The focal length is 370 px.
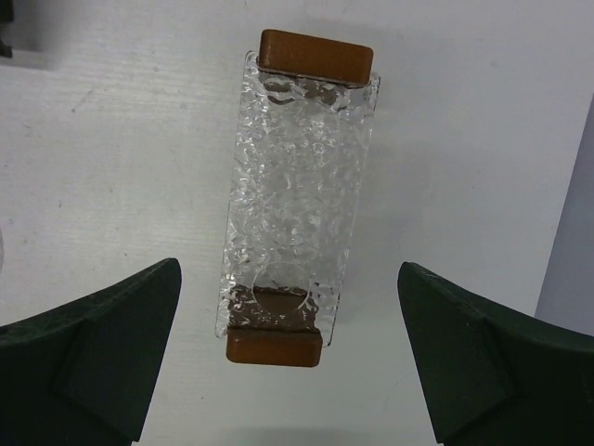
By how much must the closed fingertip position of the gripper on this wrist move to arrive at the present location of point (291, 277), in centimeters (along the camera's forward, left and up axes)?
(7.3, -0.1, -1.5)

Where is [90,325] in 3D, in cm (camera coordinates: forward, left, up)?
(8.3, 4.7, -2.4)

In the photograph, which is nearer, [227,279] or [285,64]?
[285,64]

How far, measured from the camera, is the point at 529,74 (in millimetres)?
276

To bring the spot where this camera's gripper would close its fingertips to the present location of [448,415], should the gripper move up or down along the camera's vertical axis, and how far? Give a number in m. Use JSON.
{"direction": "down", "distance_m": 0.035}

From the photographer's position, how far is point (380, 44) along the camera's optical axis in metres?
0.260

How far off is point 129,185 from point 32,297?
12.0 cm

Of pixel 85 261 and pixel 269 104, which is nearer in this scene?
pixel 269 104

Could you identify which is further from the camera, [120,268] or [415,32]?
[120,268]

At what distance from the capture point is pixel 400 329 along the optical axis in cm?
32.0

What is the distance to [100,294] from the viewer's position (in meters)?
0.102

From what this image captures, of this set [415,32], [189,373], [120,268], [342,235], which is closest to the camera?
[342,235]

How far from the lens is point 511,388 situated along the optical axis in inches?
2.82

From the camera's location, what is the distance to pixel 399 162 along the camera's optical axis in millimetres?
283

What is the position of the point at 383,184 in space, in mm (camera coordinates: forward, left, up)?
(286, -69, 29)

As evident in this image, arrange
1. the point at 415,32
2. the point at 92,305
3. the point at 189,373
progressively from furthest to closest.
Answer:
the point at 189,373
the point at 415,32
the point at 92,305

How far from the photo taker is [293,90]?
0.195 meters

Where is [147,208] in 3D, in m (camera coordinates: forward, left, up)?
(0.273, 0.111, 0.010)

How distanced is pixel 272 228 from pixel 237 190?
30 mm

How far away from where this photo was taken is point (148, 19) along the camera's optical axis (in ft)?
0.795

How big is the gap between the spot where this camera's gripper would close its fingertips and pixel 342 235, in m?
0.077

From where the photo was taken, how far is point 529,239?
0.310 metres

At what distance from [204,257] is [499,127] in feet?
0.829

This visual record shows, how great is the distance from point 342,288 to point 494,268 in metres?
0.133

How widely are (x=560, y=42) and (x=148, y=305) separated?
33.3 cm

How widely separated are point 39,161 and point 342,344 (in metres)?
0.275

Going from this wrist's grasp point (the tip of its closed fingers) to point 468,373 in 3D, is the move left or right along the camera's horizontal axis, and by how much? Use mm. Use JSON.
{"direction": "right", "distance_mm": 46}
